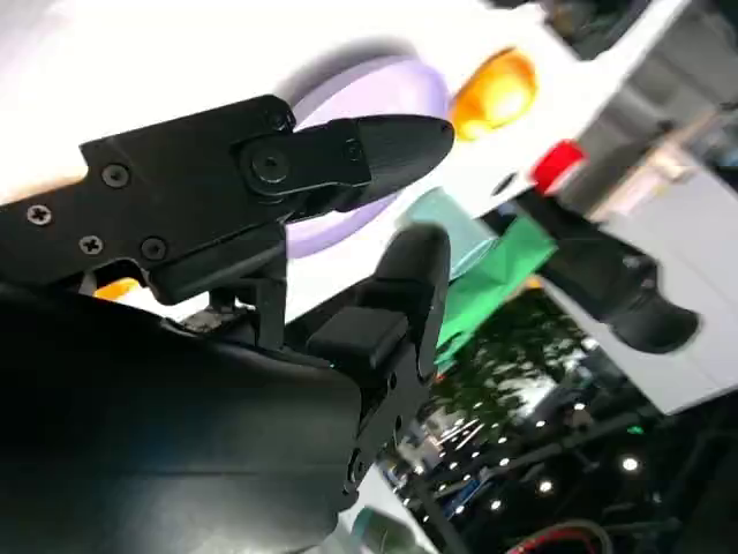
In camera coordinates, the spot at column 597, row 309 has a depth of 1513 millimeters.
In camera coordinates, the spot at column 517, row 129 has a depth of 589 millimeters.
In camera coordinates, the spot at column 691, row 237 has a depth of 2129 millimeters.
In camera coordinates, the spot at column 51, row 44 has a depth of 171 millimeters.
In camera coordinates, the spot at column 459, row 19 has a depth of 326 millimeters.
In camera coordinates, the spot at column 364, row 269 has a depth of 616 millimeters.
